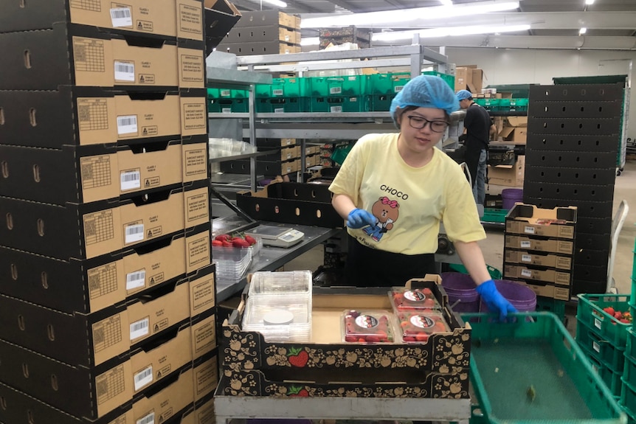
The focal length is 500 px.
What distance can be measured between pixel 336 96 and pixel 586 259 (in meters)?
2.28

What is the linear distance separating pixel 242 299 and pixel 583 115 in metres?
3.17

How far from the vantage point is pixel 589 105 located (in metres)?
3.55

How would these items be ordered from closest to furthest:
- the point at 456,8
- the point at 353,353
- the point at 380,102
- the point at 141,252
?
the point at 353,353, the point at 141,252, the point at 380,102, the point at 456,8

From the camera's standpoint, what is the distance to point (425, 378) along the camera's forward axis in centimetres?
119

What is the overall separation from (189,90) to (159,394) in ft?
2.98

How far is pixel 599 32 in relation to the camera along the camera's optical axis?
14.0 meters

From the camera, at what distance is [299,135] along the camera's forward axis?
3.60 m

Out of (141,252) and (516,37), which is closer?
(141,252)

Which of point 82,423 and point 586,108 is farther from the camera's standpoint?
point 586,108

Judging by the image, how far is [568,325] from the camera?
142 inches

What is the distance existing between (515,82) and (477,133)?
10.4 meters

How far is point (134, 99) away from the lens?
4.45 ft

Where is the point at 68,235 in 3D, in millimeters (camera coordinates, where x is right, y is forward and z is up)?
(-606, 1216, -57)

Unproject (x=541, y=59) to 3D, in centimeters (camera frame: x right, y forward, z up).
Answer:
(666, 1491, 454)

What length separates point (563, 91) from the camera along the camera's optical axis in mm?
3613

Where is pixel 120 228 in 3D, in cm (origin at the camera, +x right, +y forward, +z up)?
(-51, 131, -4)

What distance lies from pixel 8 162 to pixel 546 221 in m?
3.37

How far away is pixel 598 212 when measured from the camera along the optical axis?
3.72 m

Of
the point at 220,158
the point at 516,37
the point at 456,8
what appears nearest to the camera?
the point at 220,158

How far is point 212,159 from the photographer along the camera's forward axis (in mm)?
2729

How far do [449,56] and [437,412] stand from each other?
1565 cm

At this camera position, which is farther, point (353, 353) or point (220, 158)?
point (220, 158)
